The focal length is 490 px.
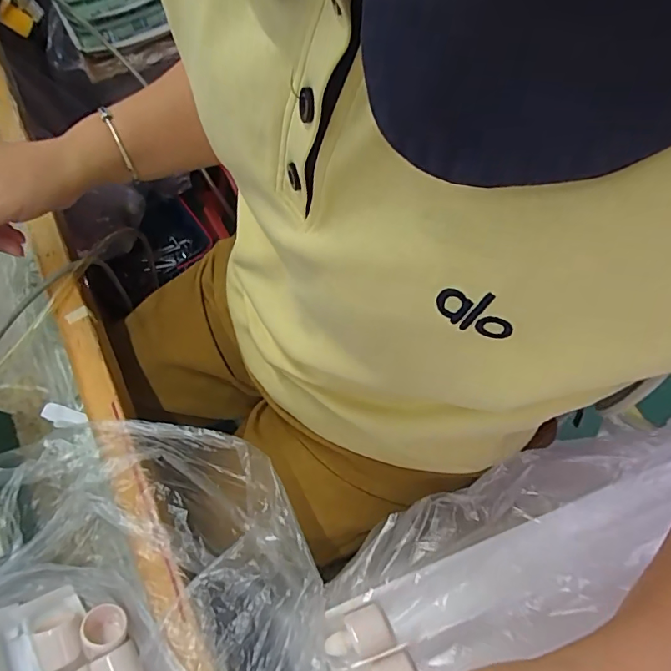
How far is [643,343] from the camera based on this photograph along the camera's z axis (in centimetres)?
15.6

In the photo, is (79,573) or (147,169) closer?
(79,573)

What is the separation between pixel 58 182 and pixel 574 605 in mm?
490

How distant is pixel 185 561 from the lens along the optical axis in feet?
1.091

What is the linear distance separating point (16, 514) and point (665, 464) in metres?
0.499

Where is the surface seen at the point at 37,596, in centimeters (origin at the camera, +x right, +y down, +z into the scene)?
(-21.6, 18.9, 32.6)

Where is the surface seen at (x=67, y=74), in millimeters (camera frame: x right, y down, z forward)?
(-473, -454, 843)

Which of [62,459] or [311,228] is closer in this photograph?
[311,228]

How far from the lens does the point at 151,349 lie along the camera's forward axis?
0.505m

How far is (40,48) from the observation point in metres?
0.808

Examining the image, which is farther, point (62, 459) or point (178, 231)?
point (178, 231)

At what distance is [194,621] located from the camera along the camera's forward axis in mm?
321

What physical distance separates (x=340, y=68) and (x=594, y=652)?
29.5 centimetres

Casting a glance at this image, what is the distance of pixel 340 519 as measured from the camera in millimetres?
459

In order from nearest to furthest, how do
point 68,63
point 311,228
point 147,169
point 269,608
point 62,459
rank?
point 311,228 → point 269,608 → point 62,459 → point 147,169 → point 68,63

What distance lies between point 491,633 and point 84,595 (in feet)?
0.982

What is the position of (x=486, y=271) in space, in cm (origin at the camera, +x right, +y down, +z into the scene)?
(5.1, -2.1, 17.5)

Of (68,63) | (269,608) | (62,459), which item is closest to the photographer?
(269,608)

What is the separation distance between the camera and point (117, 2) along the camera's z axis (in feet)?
2.499

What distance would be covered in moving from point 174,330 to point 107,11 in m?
0.588

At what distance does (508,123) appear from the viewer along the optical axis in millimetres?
142

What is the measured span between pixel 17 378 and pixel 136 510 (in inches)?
7.05

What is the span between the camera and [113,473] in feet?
1.145
